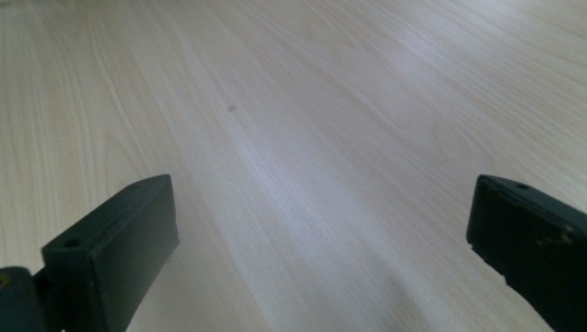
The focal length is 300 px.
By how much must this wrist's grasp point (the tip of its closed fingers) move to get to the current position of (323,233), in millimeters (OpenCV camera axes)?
(6, 27, 40)

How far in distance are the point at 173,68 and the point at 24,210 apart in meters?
0.135

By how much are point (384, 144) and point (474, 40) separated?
0.128 m

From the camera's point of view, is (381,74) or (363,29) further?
(363,29)

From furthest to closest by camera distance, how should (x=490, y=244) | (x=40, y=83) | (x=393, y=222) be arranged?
(x=40, y=83)
(x=393, y=222)
(x=490, y=244)

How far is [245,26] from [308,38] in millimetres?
58

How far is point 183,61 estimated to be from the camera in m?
0.239

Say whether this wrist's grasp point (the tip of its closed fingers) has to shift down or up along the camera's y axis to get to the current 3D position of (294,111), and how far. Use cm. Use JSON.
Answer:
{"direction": "up", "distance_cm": 4.3}

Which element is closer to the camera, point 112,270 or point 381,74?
point 112,270

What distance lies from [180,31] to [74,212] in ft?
0.575

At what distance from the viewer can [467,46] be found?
0.743 feet

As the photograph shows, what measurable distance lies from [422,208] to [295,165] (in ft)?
0.238

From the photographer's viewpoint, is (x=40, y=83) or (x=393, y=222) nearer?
(x=393, y=222)

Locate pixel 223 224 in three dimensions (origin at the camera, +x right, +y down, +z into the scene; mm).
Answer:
(-36, 31, 158)

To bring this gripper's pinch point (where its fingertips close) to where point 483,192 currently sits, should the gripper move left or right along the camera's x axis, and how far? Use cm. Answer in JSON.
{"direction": "right", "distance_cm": 4.5}

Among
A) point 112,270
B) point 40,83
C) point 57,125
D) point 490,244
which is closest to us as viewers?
point 112,270

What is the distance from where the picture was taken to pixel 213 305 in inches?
5.37

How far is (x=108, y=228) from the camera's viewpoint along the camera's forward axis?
63 millimetres

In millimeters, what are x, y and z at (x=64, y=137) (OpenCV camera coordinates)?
(-154, -19, 201)

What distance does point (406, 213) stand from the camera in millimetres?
155

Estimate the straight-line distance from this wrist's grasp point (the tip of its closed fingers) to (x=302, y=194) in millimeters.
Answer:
54

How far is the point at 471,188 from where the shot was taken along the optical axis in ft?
0.525

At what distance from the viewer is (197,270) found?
14.6 cm

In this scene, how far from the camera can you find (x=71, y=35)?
27.2 cm

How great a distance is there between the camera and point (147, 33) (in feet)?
0.870

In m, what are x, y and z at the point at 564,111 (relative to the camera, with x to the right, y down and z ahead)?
(0.168, -0.034, 0.186)

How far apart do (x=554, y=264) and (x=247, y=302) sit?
0.113m
